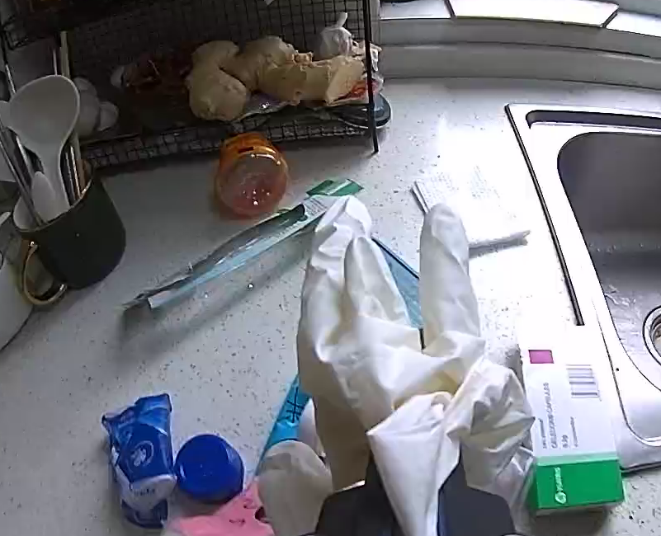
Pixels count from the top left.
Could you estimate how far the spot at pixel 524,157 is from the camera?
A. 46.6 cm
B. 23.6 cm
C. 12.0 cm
A.
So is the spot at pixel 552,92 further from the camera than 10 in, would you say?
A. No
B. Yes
B.
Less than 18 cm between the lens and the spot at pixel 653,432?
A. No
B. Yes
A.
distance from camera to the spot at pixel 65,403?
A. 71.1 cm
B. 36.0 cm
B.
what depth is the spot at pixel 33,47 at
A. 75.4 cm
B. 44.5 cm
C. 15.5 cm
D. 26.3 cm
B.
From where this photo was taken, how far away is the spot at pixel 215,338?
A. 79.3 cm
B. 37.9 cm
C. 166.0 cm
B.
